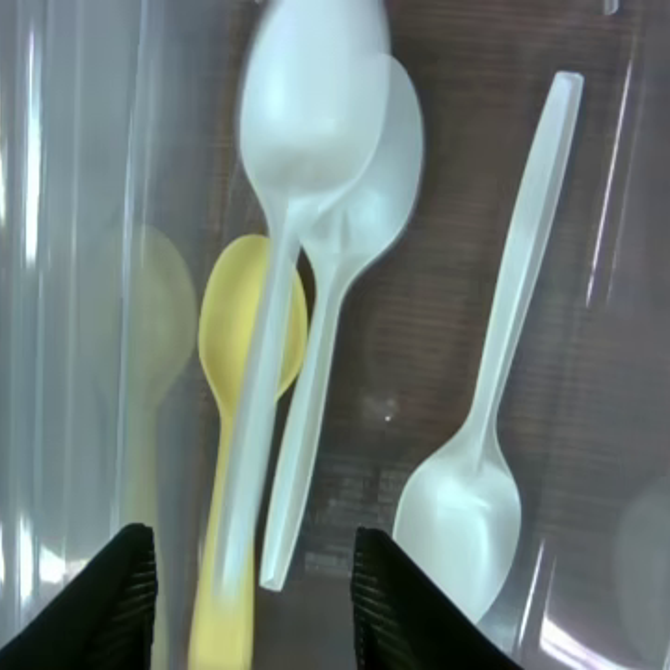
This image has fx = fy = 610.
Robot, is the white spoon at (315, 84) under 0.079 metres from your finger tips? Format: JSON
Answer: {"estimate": false}
